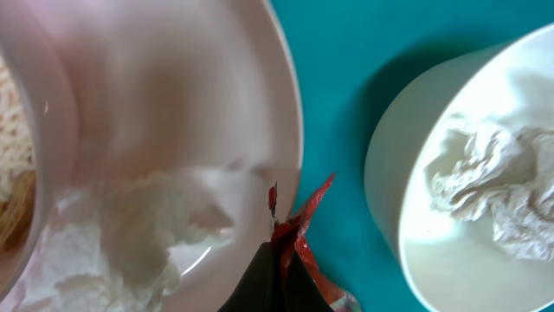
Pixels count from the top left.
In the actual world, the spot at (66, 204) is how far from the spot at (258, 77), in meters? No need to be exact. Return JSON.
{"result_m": 0.08}
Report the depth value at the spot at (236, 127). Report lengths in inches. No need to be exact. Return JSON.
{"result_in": 4}
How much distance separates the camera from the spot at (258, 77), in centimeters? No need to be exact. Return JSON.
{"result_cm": 10}
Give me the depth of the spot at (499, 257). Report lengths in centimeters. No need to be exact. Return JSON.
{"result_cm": 14}
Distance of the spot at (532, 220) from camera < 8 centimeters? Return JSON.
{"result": false}
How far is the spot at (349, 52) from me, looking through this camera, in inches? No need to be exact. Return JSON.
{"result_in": 5}
